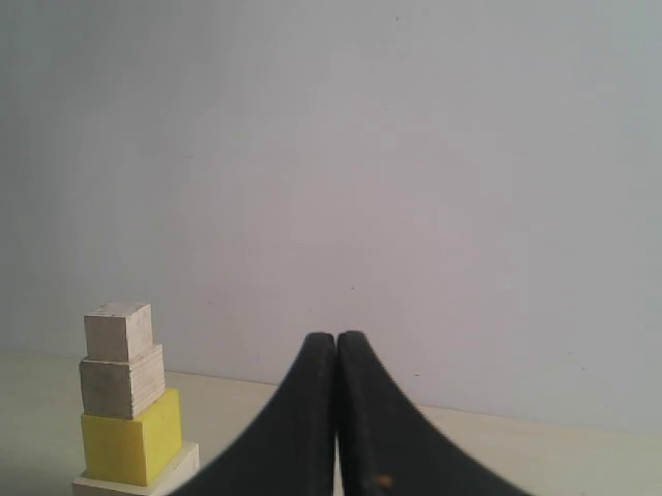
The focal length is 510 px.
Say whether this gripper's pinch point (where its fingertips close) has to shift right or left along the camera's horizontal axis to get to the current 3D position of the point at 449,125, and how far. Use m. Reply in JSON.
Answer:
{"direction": "right", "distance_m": 0.153}

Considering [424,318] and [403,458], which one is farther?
[424,318]

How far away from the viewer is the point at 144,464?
0.436 metres

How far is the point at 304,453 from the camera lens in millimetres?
69

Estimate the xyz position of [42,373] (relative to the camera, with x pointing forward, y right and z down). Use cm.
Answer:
(82.5, -45.9, 23.4)

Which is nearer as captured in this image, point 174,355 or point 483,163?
point 483,163

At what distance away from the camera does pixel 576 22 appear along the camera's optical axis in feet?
1.950

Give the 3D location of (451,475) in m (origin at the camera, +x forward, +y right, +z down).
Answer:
(0.065, 0.015, 0.031)

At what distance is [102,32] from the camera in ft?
2.586

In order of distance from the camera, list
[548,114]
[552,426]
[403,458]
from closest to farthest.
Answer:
[403,458], [548,114], [552,426]

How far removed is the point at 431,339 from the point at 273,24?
1.601 feet

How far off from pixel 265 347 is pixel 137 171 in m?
0.347

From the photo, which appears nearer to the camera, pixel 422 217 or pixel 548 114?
pixel 548 114

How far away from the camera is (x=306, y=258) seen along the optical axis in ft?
2.467

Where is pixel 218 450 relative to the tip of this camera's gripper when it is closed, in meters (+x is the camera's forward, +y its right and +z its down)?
(0.496, -0.134, 0.234)

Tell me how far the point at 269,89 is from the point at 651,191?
19.70 inches

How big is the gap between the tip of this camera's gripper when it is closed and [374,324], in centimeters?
62.9

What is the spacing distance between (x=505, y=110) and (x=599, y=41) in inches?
4.83

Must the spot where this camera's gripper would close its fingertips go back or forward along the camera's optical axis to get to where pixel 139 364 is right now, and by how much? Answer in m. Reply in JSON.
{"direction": "forward", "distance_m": 0.311}

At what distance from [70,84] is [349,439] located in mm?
885

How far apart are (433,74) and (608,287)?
13.47 inches

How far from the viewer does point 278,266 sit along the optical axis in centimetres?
76.9

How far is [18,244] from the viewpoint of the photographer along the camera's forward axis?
3.025ft

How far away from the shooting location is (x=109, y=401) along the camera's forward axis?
17.14 inches

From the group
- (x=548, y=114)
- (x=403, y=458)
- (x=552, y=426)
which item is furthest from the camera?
(x=552, y=426)

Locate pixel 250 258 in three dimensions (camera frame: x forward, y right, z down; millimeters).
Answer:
(781, -120, 48)

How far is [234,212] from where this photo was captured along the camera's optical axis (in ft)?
2.547
